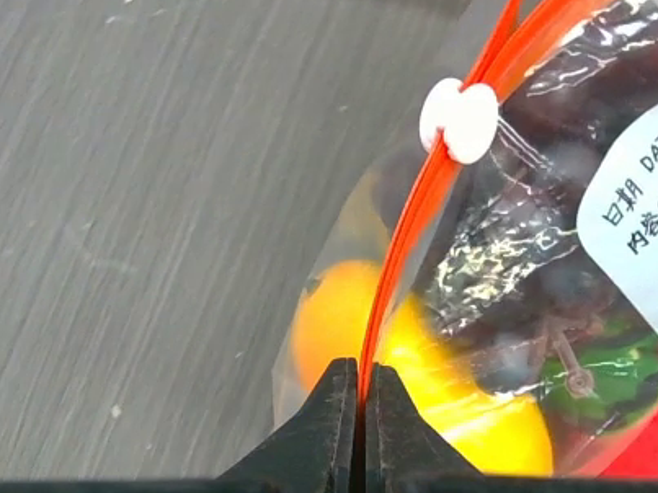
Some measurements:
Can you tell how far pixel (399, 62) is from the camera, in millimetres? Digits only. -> 386
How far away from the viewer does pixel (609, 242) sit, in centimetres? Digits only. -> 15.3
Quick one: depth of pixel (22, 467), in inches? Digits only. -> 14.1
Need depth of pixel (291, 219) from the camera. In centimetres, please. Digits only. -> 37.0
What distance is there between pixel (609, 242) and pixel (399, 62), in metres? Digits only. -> 0.258
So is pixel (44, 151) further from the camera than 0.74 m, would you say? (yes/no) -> No.
